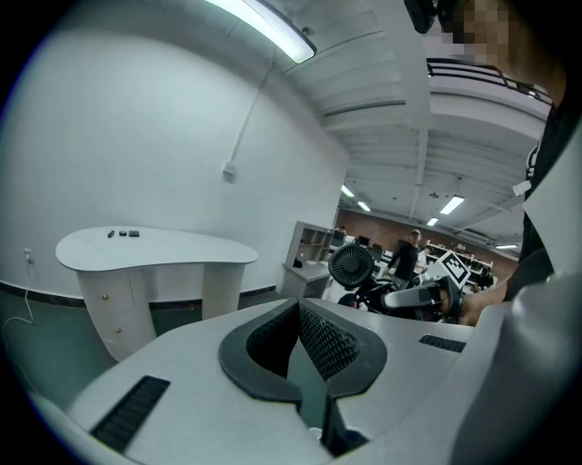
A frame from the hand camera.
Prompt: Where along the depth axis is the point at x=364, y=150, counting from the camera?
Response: About 215.4 cm

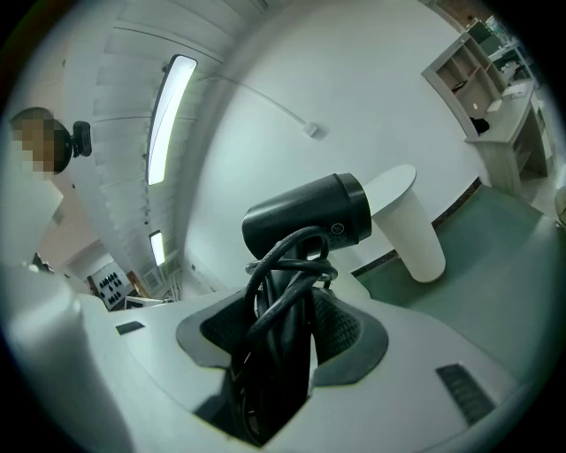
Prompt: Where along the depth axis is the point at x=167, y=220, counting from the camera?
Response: About 214.3 cm

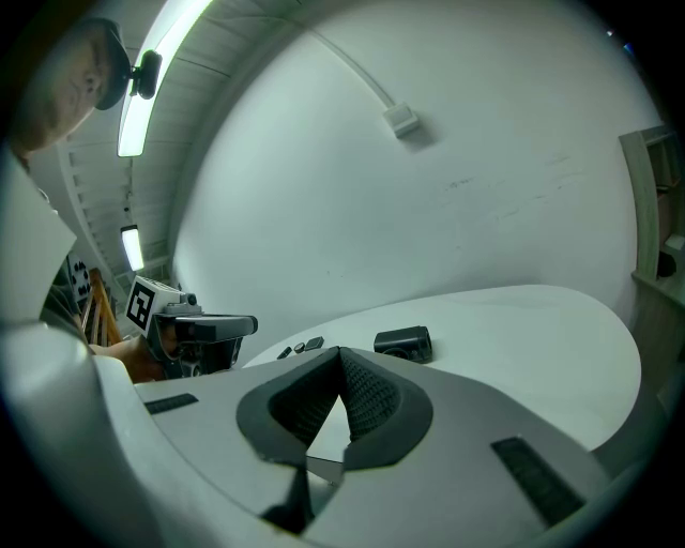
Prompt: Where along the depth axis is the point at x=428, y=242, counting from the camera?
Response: About 50.7 cm

